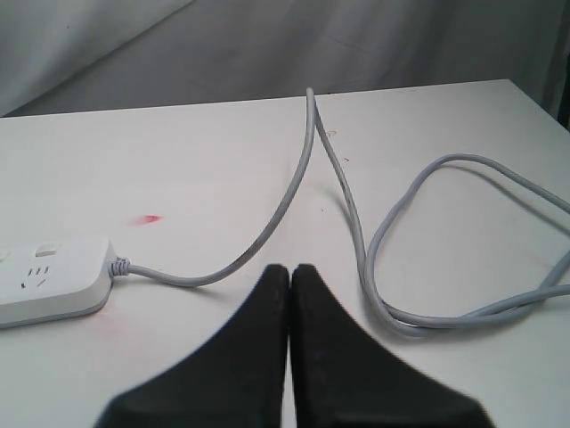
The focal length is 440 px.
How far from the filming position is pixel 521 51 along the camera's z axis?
3.037 ft

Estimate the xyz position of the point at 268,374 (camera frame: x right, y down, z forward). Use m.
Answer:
(-0.002, 0.026, 0.064)

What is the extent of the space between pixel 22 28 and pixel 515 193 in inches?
35.72

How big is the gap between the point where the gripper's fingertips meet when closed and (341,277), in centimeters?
25.0

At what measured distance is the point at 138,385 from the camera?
291 millimetres

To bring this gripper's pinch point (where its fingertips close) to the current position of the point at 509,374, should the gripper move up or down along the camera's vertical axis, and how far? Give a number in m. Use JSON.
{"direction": "down", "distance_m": 0.081}

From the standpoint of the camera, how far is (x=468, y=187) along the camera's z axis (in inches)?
17.86

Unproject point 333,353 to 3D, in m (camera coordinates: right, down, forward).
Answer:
(0.008, 0.026, 0.072)

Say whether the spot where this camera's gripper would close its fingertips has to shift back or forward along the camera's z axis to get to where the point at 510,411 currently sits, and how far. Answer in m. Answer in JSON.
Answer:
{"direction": "forward", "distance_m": 0.144}

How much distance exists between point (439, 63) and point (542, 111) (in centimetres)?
41.0

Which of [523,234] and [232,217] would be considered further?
[232,217]

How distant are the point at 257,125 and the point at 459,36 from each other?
1.817 feet

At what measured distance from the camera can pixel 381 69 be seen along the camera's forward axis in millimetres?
951

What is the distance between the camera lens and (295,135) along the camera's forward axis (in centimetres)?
57.8

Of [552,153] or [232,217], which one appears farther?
[552,153]

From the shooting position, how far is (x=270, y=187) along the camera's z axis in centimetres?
48.1

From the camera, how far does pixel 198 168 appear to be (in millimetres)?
527

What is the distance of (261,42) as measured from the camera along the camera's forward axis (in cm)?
91.3

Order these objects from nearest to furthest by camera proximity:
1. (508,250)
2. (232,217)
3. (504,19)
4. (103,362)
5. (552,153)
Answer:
(103,362)
(508,250)
(232,217)
(552,153)
(504,19)

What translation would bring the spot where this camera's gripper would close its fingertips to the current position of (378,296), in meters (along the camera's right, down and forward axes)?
(0.069, 0.041, 0.206)

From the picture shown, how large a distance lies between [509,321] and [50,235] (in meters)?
0.41

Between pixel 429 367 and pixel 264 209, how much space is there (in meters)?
0.22

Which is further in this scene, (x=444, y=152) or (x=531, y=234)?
(x=444, y=152)

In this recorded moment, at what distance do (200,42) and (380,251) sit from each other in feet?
2.22

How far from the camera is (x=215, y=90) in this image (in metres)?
0.96

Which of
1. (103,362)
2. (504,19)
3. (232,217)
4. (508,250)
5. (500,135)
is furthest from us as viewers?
(504,19)

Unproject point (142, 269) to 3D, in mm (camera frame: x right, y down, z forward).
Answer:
(-120, 63, 375)
